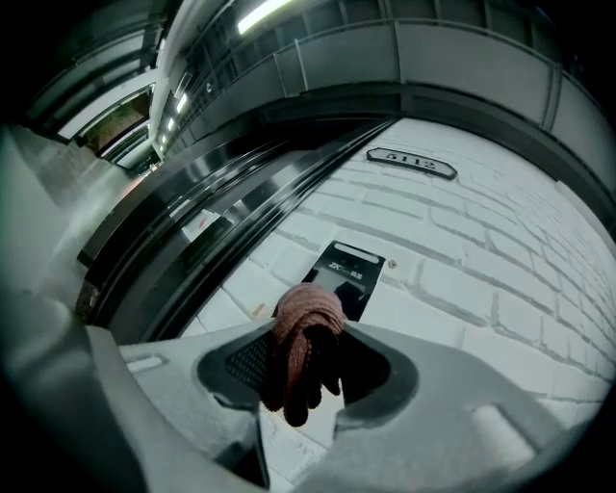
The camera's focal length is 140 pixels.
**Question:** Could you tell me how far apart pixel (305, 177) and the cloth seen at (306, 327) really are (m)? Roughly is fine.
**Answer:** 0.30 m

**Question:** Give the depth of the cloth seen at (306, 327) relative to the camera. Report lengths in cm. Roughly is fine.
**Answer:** 7 cm

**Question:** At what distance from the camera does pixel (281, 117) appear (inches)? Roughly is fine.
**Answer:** 74 in

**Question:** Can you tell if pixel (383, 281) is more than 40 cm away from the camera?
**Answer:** no

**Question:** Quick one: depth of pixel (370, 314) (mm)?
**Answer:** 144 mm

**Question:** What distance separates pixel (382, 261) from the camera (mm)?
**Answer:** 153 mm

